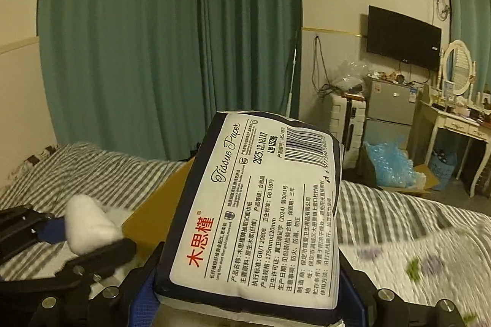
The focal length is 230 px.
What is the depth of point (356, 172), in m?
1.719
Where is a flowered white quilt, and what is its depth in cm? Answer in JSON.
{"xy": [412, 245], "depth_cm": 30.9}
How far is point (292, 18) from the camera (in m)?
1.630
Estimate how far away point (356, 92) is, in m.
1.460
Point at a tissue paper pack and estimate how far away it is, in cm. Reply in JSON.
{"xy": [261, 217], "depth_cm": 9.6}
